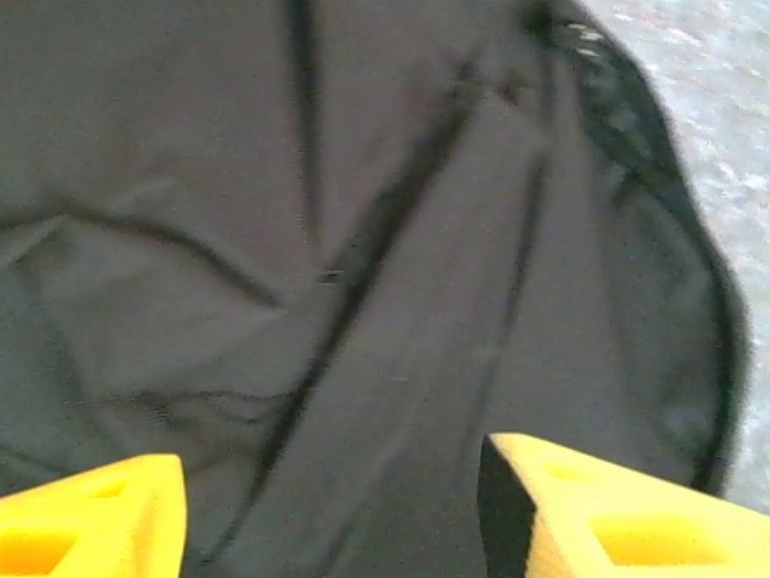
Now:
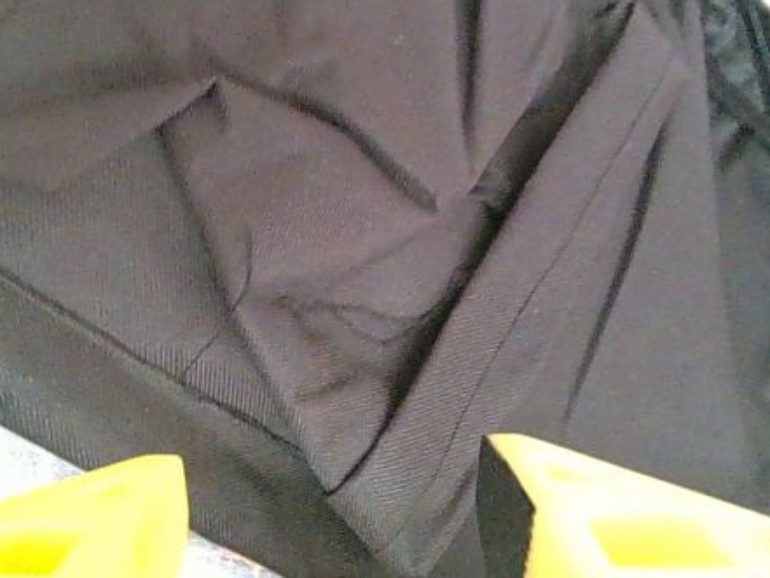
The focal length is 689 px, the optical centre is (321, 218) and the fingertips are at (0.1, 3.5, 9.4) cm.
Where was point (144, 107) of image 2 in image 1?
out of view
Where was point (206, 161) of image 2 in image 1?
[59, 287]
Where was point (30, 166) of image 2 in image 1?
out of view
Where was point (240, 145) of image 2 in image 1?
[87, 271]
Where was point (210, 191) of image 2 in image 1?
[64, 312]
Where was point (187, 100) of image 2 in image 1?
[35, 239]
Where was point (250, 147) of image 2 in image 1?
[97, 271]
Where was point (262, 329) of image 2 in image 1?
[128, 423]
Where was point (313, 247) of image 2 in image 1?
[167, 348]
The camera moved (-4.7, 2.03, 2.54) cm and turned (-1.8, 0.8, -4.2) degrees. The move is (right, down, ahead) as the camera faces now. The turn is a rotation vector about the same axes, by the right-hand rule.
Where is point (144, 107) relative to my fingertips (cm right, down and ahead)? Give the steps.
Match in image 1: out of view, so can't triangulate
Depth: about 14.8 cm
Right of the camera = (x - centre x) * depth / focal length = (144 - 321) * 14.8 / 689 = -3.8 cm
Down from the camera = (y - centre y) * depth / focal length = (107 - 218) * 14.8 / 689 = -2.4 cm
Offset = (right, down, depth) - fingertips = (-3.8, -2.4, 14.8) - (0.1, 3.5, 9.4) = (-3.9, -5.9, 5.4) cm
Between the fingers? no
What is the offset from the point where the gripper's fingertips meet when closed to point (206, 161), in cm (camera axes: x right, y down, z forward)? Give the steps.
Match in image 1: (59, 287)
Lens distortion: small
With the camera's turn undone = (59, 287) rotated by (1.8, -0.8, 4.2) degrees = (45, 246)
Disparity in x = 45 - 206 = -161 px
Pixels from centre = 45 - 321 = -276 px
Depth = (focal length * move right - pixels from centre * move ahead) / disparity = (689 * (-4.7) - (-276) * 2.54) / (-161) = (-3238.3 - (-701.04)) / (-161) = -2537.26 / (-161) = 15.8 cm
Right of the camera = (x - centre x) * depth / focal length = (206 - 321) * 15.8 / 689 = -2.6 cm
Down from the camera = (y - centre y) * depth / focal length = (161 - 218) * 15.8 / 689 = -1.3 cm
Offset = (right, down, depth) - fingertips = (-2.6, -1.3, 15.8) - (0.1, 3.5, 9.4) = (-2.7, -4.8, 6.4) cm
Between the fingers? no
